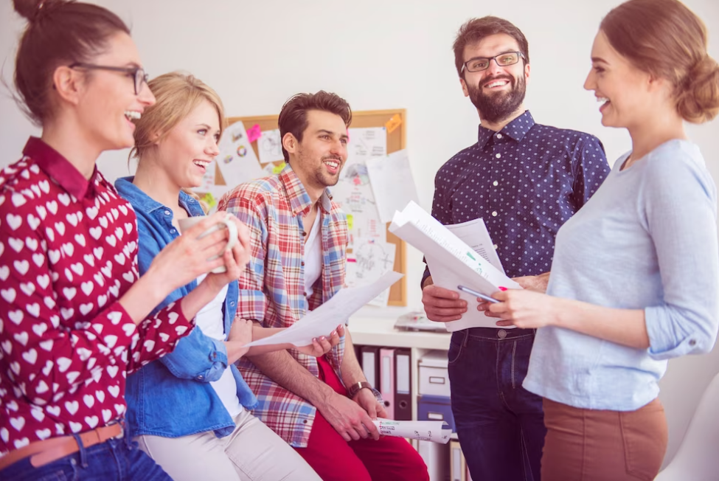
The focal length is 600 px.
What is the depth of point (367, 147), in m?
3.02
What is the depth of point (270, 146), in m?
3.17
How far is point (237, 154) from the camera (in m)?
3.23
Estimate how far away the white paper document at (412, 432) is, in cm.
164.6
